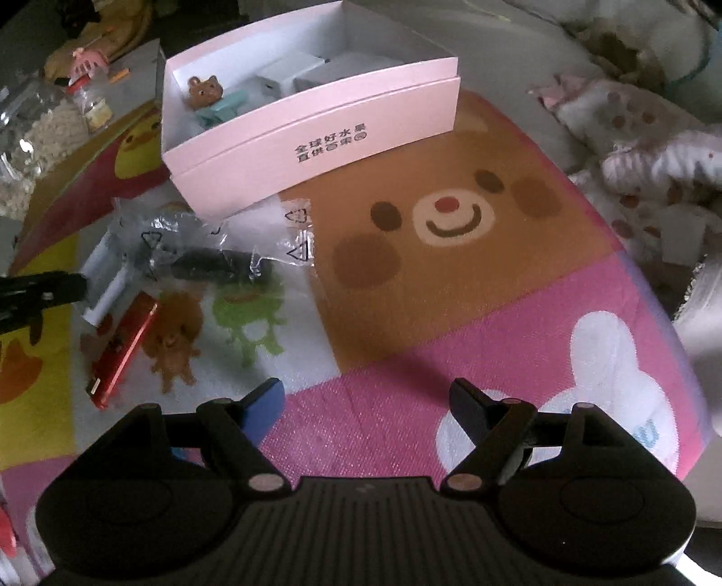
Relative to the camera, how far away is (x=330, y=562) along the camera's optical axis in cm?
3.7

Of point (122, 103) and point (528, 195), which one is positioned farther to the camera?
point (122, 103)

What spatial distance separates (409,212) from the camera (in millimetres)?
200

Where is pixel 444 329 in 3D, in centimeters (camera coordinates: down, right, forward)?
(1.3, 4.0, 16.9)

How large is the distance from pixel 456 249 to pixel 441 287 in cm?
2.6

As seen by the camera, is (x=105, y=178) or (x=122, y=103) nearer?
(x=105, y=178)

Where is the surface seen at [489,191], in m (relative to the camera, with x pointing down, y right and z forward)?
(-0.074, 0.082, 0.203)

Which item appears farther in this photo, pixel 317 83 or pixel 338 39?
pixel 338 39

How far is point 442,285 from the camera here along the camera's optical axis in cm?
17.9

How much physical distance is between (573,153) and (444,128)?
22.2 cm

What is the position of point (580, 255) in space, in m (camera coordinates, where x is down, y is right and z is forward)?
(-0.030, 0.135, 0.179)

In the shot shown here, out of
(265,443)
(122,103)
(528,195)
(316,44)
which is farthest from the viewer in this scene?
(122,103)

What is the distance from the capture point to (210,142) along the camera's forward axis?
6.18 inches

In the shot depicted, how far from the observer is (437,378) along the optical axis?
159 millimetres

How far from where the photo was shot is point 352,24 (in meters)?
0.261

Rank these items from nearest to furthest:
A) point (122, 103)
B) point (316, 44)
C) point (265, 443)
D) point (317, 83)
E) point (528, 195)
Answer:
1. point (265, 443)
2. point (528, 195)
3. point (317, 83)
4. point (316, 44)
5. point (122, 103)

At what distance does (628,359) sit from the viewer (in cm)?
14.9

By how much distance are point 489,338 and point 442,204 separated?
0.292 ft

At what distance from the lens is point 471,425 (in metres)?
0.106

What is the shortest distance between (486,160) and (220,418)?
0.748 feet

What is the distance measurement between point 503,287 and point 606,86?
44.0 cm

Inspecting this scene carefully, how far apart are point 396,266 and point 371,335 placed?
0.139 feet

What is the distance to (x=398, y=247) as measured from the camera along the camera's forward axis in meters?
0.191
